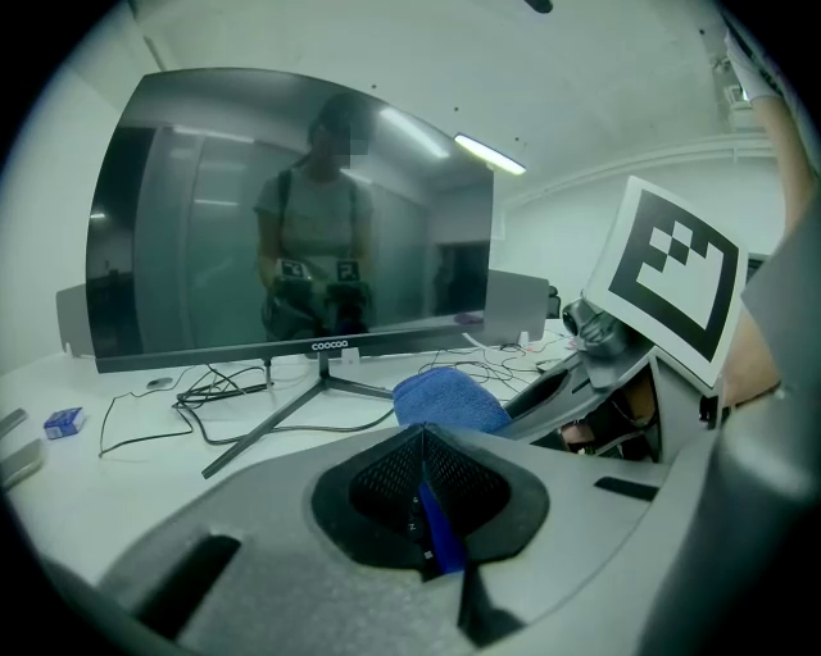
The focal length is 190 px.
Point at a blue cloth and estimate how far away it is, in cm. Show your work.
Location: (445, 397)
Edges: (394, 393), (498, 403)
Apparent span = √((498 - 394)² + (403 - 393)²) = 104 px
Real span ≈ 8.5 cm
Depth = focal length · real span / apparent span = 190 · 8.5 / 104 = 15.5 cm
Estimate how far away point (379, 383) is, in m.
0.348
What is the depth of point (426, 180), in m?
0.262
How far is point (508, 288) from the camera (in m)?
0.565
